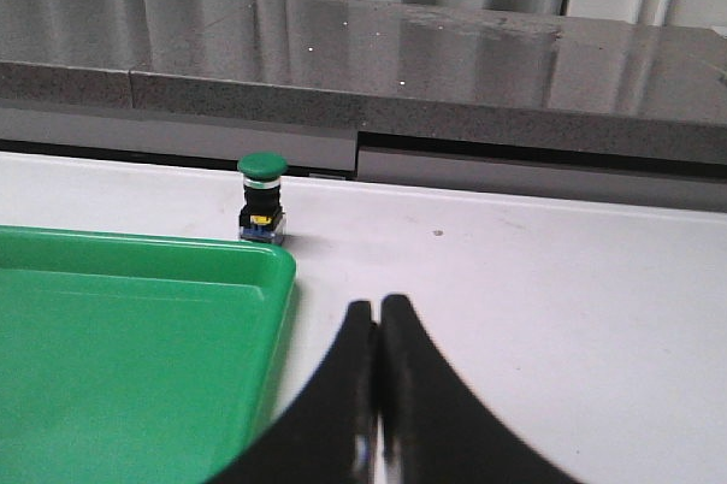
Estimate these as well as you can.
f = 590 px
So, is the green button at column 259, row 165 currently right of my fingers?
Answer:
no
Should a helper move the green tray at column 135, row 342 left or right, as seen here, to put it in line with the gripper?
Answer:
right
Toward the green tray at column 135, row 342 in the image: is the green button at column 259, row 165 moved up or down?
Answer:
down
